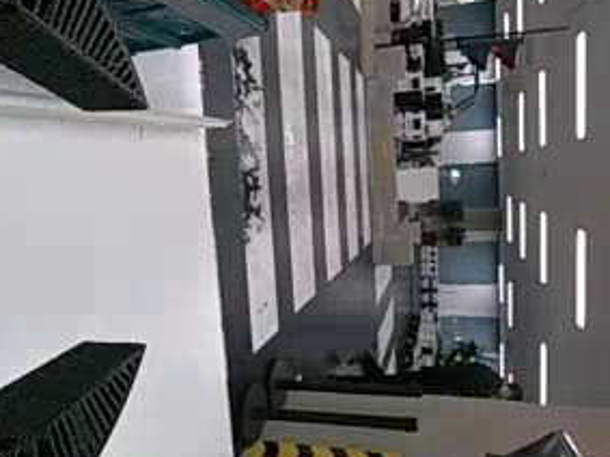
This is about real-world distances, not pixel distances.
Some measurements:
### How far is the point at (x=591, y=386) from the point at (x=169, y=100)? Tell me briefly.
Around 639.4 cm, point to point.

### How far away does the point at (x=145, y=70) sit from the point where this was shot? Tell me briefly.
The camera is 52.6 cm from the point at (x=145, y=70).

### Give the depth of the point at (x=591, y=386) relative to the camera. Tell me briefly.
547.0 cm from the camera.

### What's the distance from my viewpoint to the point at (x=268, y=240)? Tell me briefly.
286.5 cm, roughly.

### Depth estimate for the point at (x=259, y=29), please. Tell me briefly.
42.2 cm from the camera.

